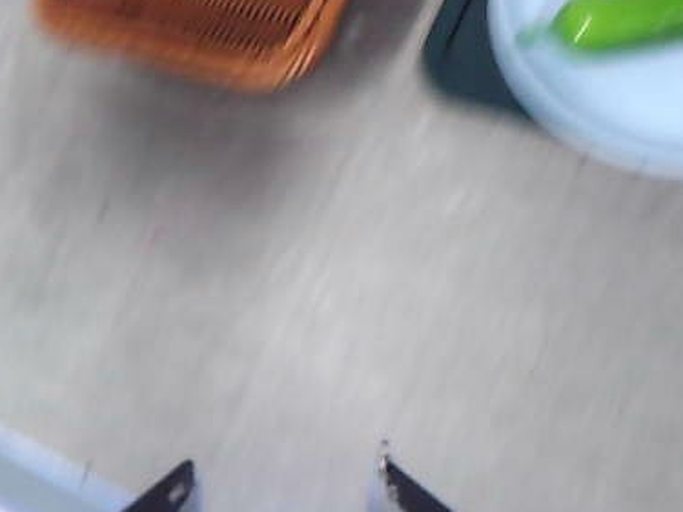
Dragging the pepper seen at <618, 17> to the left in the image: toward the centre or away from the centre?
Answer: toward the centre
Is the right half of the image free of the part of the dark tray seen at <459, 57>?
Answer: no
Suppose a hand presses on the camera-view left side of the pepper seen at <618, 17> and shoves it sideways; will the pepper seen at <618, 17> go toward the gripper or away from the gripper?
Answer: away from the gripper
